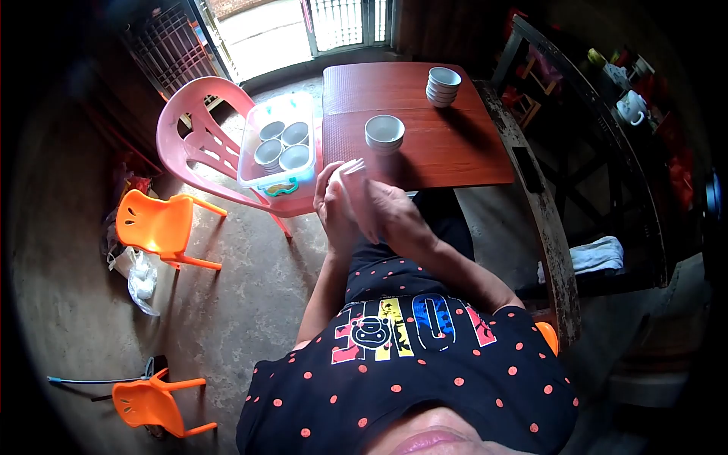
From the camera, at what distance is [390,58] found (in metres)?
1.361

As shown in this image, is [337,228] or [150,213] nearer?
[337,228]

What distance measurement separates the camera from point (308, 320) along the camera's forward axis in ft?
1.287

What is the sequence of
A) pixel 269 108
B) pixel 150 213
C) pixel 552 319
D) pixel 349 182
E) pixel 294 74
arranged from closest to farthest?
pixel 349 182 < pixel 552 319 < pixel 269 108 < pixel 150 213 < pixel 294 74

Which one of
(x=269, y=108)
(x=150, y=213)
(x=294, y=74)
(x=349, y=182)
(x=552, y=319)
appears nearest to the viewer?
(x=349, y=182)

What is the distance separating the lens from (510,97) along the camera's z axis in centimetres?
125.7

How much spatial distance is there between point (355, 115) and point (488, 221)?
92.4cm

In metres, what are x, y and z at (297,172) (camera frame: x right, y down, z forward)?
(-0.172, -0.138, 0.572)

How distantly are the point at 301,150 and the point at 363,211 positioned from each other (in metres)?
0.449

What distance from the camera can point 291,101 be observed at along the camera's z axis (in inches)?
27.18

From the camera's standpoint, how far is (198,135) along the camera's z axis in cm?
51.4

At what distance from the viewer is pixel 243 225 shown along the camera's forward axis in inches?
46.28

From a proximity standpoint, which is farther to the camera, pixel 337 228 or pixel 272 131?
pixel 272 131

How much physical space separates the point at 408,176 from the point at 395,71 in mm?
474

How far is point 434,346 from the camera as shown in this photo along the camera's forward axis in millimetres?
233

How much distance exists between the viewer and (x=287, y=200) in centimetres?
75.2

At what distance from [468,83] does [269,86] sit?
1.475 meters

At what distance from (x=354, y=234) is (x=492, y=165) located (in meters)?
0.519

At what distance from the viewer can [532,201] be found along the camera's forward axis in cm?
62.7

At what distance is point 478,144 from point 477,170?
9.8cm

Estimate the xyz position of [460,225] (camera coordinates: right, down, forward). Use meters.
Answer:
(0.276, -0.001, 0.627)

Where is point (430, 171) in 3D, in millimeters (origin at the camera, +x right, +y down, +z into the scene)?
(182, -151, 619)

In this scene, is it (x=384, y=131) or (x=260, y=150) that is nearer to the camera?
(x=384, y=131)
